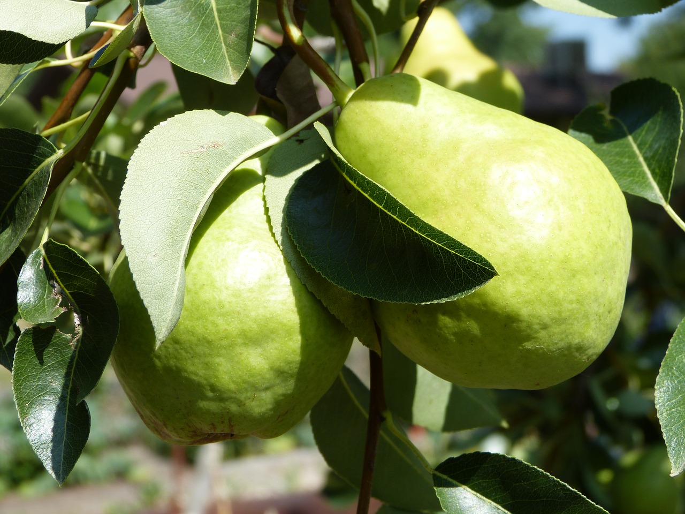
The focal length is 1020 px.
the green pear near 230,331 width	6.3 centimeters.
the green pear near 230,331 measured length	9.0 centimeters.
